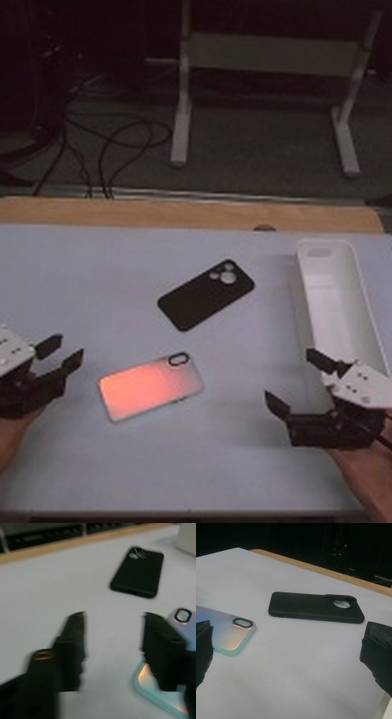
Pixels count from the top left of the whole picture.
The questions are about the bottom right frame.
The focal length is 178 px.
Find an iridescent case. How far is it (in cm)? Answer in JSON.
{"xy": [223, 630], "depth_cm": 27.4}
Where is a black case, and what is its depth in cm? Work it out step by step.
Pixel: (316, 606)
Opposite edges: (270, 602), (361, 610)
Size in the image = √((361 - 270)² + (610 - 602)²) = 91 px
Actual size ≈ 16.0 cm
Depth = focal length × actual size / size in the image = 178 × 16.0 / 91 = 31.3 cm
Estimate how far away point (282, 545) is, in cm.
160.1
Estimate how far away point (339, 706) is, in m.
0.18
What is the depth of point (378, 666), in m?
0.08
